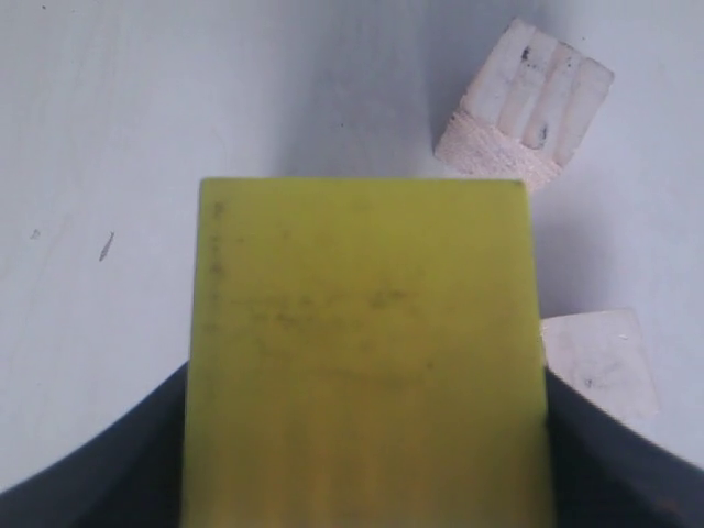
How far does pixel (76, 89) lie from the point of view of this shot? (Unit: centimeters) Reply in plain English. It's 26.6 centimetres away.
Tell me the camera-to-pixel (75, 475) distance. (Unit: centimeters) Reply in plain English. About 7.1 centimetres.
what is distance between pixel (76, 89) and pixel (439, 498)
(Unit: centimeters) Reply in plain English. I'd say 26.8 centimetres.
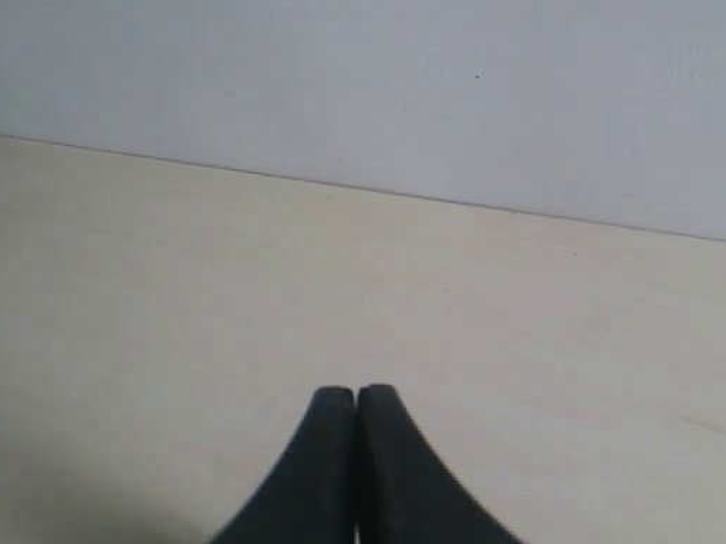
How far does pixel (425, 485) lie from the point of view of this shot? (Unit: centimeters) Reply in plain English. It's 8.6 centimetres away.
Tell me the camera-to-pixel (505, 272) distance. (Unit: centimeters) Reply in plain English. About 58.5 centimetres.
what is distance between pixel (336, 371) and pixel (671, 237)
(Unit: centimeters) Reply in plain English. I'd say 28.7 centimetres.
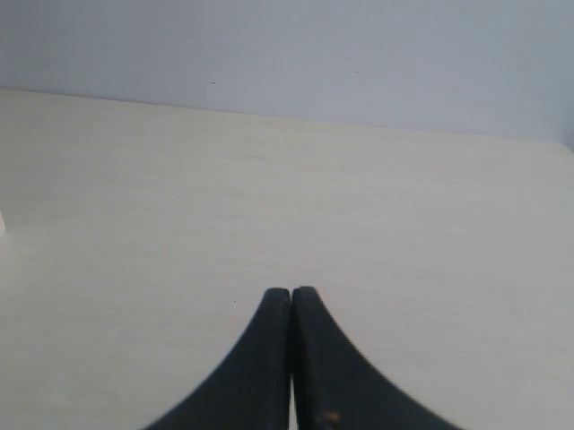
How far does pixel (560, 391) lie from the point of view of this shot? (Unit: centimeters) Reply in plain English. It's 31.8 centimetres away.
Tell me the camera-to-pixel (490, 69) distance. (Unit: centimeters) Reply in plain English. About 63.2 centimetres.
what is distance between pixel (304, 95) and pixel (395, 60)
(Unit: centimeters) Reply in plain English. I'd say 13.9 centimetres.
